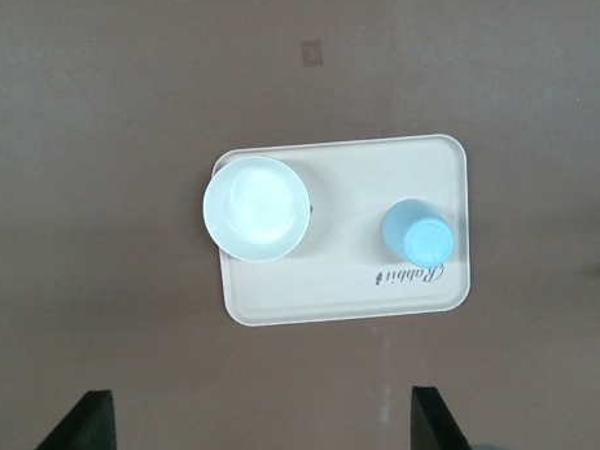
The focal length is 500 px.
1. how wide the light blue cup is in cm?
6.3 cm.
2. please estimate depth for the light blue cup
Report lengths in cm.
53.0 cm.
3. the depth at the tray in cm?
62.5 cm.
